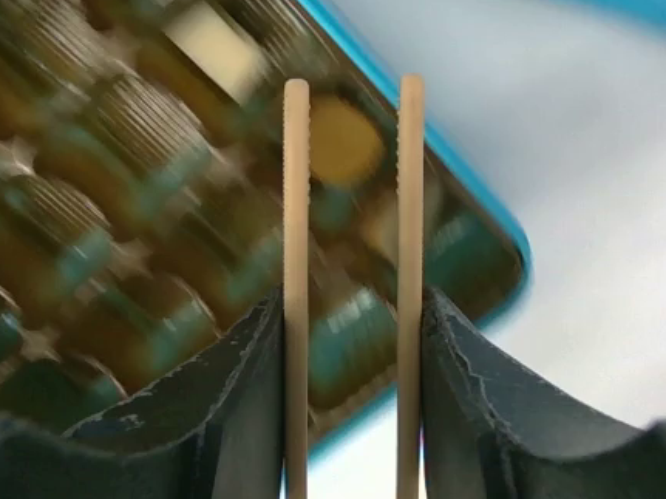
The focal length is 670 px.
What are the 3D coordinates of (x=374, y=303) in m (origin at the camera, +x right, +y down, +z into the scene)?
(0.015, 0.019, 0.237)

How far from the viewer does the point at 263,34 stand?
195mm

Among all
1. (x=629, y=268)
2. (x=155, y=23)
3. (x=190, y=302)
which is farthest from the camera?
(x=629, y=268)

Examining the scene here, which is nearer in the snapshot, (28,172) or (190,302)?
(28,172)

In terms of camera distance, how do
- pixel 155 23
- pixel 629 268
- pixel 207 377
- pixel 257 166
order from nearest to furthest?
pixel 207 377
pixel 155 23
pixel 257 166
pixel 629 268

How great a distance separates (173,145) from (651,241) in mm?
185

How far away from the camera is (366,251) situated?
22.8cm

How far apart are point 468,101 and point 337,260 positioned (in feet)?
0.240

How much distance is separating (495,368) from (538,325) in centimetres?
18.9

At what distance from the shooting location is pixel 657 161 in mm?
244

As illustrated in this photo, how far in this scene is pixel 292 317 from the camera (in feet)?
0.416

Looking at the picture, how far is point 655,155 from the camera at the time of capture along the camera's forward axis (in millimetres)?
244

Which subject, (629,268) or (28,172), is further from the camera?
(629,268)

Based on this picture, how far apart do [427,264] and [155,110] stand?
0.100 m

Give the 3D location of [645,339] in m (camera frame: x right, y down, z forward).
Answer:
(0.132, 0.038, 0.278)

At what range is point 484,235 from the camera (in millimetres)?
206

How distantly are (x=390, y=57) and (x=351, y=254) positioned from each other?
0.069 meters

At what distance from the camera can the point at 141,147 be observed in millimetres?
206

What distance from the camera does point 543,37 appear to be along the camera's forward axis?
0.736ft

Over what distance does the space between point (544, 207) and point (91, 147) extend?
0.161m

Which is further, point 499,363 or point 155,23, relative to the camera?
point 155,23

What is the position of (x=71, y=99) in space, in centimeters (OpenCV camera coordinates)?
(-7.6, -4.4, 19.5)

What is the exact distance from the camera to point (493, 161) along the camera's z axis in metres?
0.243
